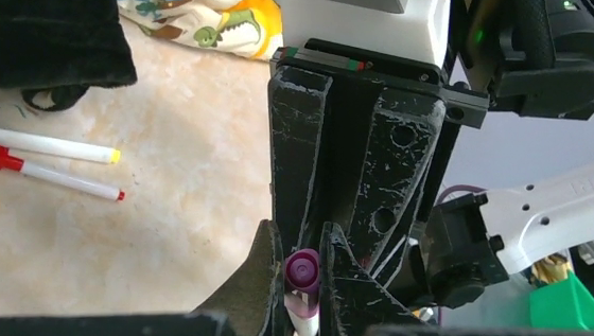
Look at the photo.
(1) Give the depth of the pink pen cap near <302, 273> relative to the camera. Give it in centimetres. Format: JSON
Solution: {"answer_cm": 12}
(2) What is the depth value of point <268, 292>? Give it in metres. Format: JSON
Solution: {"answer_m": 0.10}
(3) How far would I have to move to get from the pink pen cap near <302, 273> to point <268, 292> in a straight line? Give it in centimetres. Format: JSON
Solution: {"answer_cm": 3}
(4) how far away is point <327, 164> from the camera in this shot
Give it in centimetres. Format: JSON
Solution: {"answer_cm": 18}
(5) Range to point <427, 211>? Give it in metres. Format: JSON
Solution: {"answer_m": 0.21}
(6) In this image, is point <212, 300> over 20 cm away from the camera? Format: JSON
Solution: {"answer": false}
